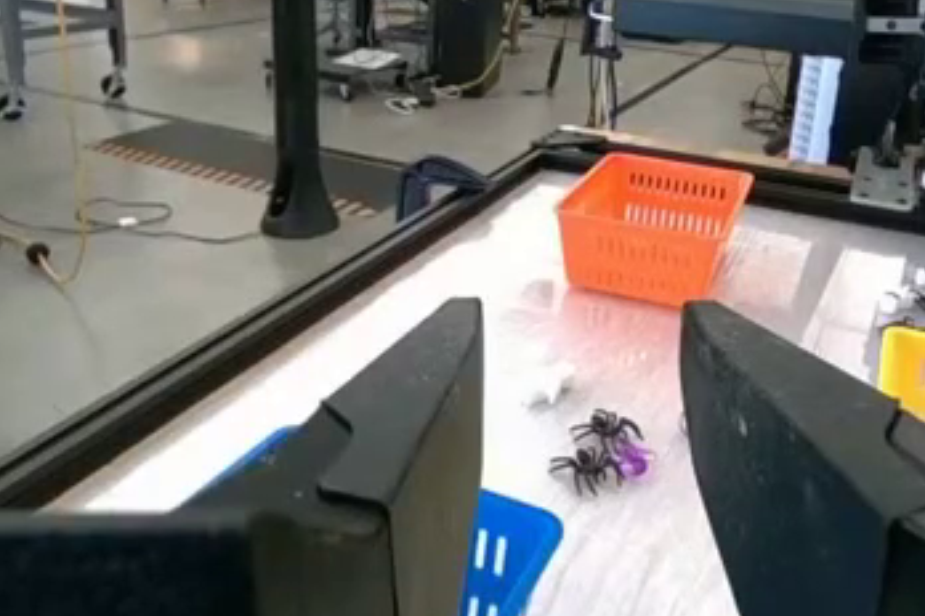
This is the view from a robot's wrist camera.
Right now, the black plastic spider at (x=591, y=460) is 30.6cm from the gripper tips.
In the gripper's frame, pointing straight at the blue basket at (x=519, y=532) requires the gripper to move down.
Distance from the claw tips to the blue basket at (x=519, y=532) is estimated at 19.3cm.
